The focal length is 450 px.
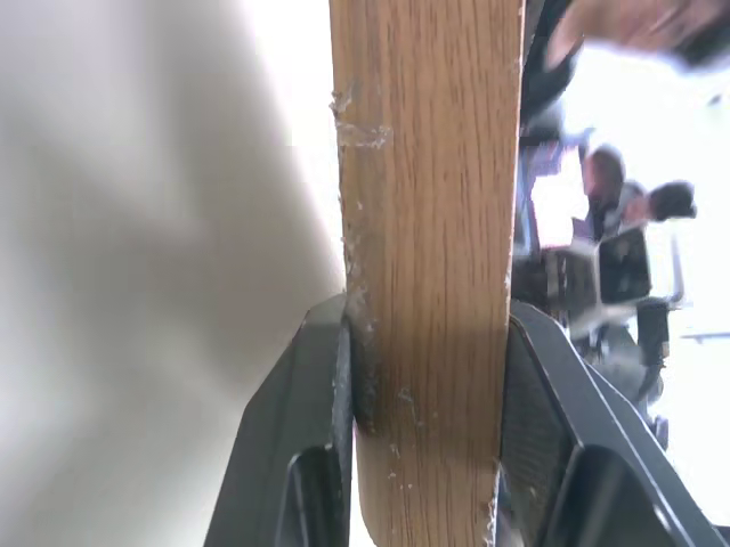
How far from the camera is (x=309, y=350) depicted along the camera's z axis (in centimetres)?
6.8

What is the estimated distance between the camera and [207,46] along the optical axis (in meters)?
0.13

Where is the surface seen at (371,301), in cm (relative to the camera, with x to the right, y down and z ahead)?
(0.1, 0.4, 7.2)

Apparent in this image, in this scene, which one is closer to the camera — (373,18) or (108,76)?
(373,18)

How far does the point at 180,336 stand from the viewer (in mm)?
112

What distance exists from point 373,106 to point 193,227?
0.238 ft

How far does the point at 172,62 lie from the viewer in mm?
122

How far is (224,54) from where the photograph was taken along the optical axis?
0.452ft

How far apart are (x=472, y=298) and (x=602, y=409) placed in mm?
23

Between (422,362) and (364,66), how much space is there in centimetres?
4.6

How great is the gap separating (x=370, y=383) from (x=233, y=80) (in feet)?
0.36

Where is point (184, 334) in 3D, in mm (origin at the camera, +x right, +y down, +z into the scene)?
(-45, 15, 113)

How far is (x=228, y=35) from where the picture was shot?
139 mm

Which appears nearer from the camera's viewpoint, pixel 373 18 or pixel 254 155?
pixel 373 18

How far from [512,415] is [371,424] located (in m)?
0.02

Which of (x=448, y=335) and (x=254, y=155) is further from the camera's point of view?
(x=254, y=155)

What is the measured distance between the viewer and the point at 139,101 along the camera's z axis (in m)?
0.11

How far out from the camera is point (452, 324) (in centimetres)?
7.1

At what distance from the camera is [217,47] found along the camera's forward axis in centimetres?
13.6

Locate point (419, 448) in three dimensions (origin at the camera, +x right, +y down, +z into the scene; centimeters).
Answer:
(0.9, 3.0, 7.8)
